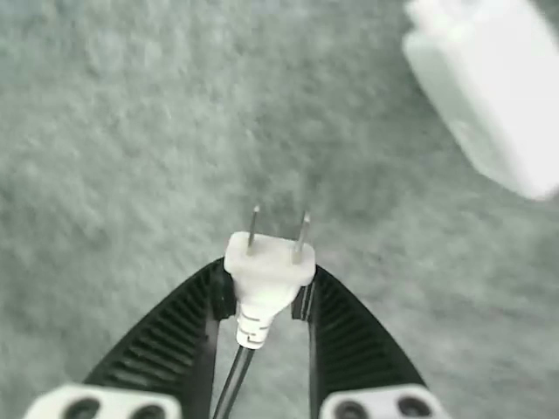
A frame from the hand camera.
Can you tell how far the white two-prong plug near (266, 262) is from the camera? I need it in m.
Approximately 0.111 m.
From this vantage point, how far off is the blurred white block near (494, 86)? I need it in m.
Approximately 0.088 m.
From the camera's point of view, is the spot at pixel (483, 265) more than 0.07 m away?
Yes.
Range to the spot at pixel (357, 338)? I need it in m.
Approximately 0.095 m.
From where this photo was taken, how far away is the spot at pixel (362, 379)? I need it in m.
Approximately 0.083 m.
Compare the depth of the spot at pixel (100, 276) and the spot at pixel (317, 33). Which is farther?
The spot at pixel (100, 276).
Guess how far the spot at pixel (136, 211) is from the lens. I need it in m.
Approximately 0.136 m.
What distance separates the spot at pixel (35, 40) from the camera? I need it in m.
Approximately 0.110 m.
